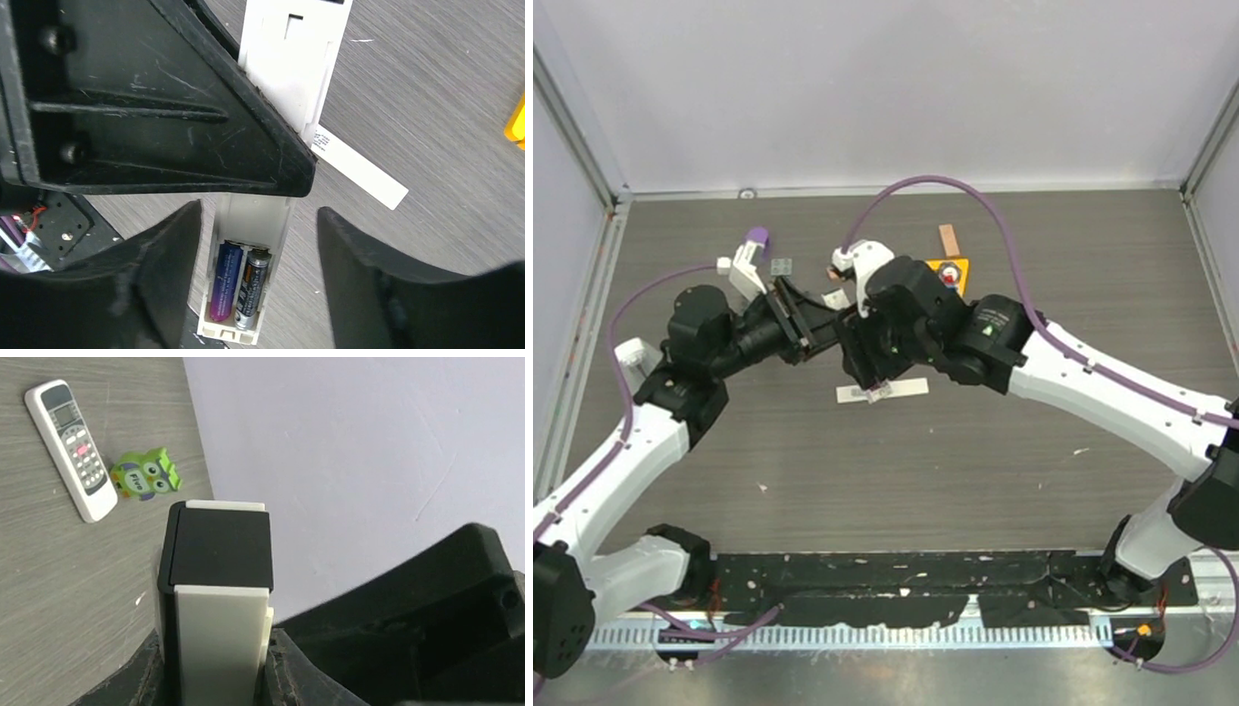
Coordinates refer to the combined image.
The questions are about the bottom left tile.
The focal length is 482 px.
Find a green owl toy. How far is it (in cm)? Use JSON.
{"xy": [146, 475], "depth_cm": 52.7}
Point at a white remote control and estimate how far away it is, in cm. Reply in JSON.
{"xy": [71, 450], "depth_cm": 45.4}
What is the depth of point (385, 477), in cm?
74.6
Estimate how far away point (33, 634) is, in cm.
40.7
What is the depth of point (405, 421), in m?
0.713
